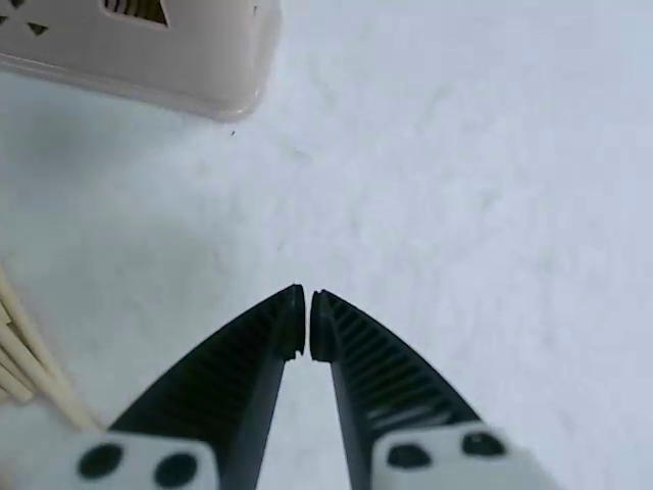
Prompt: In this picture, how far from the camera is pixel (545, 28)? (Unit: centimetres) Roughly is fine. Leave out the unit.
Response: 25

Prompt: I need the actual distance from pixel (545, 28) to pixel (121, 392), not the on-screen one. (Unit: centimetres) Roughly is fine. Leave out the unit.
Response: 27

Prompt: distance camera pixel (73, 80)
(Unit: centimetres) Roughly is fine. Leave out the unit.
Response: 21

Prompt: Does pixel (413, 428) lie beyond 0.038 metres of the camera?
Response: Yes.

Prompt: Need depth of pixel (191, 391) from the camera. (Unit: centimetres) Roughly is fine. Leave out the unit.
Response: 9

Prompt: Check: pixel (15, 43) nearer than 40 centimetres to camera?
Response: Yes.

